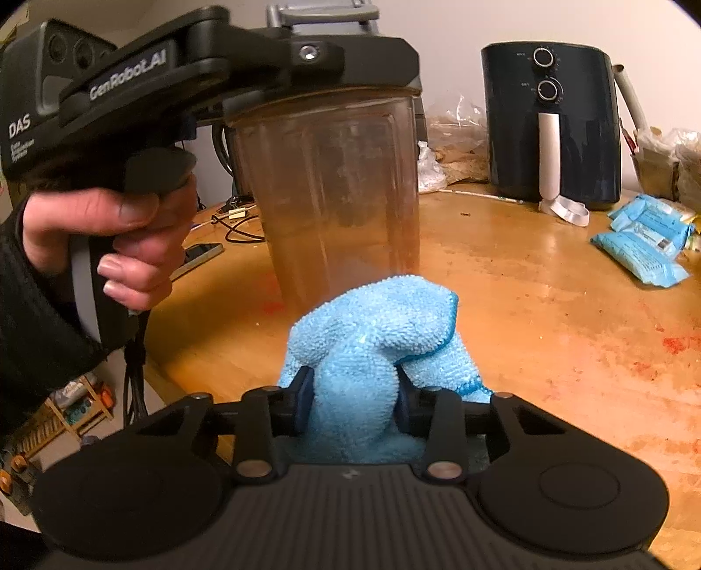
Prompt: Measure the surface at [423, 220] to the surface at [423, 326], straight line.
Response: It's about 37.7 centimetres.

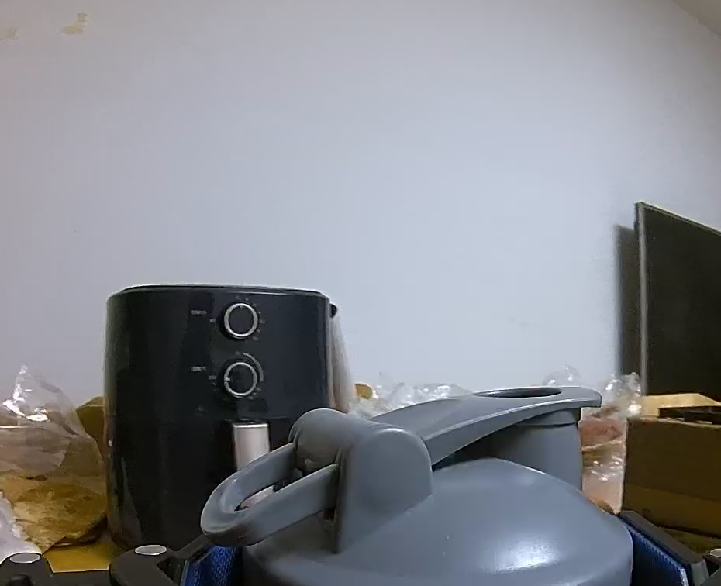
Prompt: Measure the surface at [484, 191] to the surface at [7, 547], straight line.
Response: It's about 118.8 centimetres.

